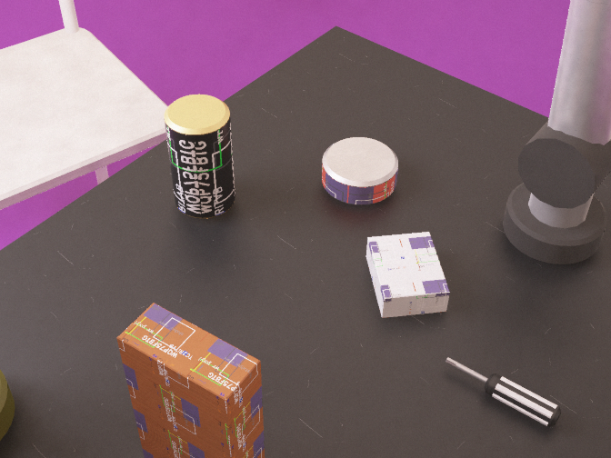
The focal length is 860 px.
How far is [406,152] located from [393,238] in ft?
0.592

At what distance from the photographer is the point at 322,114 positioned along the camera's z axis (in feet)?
3.489

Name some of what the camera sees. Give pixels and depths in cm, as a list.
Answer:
- can [359, 171]: 93.4 cm
- screwdriver [515, 396]: 74.4 cm
- box [406, 274]: 83.2 cm

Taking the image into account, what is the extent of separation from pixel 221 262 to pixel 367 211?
0.569 feet

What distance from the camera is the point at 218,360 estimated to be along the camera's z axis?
0.567 meters

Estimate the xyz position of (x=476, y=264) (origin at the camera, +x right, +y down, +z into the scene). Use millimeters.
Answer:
(178, 37, 883)

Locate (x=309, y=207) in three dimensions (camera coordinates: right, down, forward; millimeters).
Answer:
(5, -24, 943)

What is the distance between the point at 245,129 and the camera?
104.1cm

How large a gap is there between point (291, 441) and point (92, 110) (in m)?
1.007

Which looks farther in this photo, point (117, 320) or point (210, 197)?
point (210, 197)

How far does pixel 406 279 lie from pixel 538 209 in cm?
16.5

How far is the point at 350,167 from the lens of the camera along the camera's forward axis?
3.077 feet

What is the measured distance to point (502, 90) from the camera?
242.8 cm

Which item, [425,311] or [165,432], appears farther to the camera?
[425,311]

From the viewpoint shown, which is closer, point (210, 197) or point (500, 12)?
point (210, 197)

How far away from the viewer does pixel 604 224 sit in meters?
0.880

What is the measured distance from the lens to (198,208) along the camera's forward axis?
0.913 meters

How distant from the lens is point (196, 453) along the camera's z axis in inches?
24.53
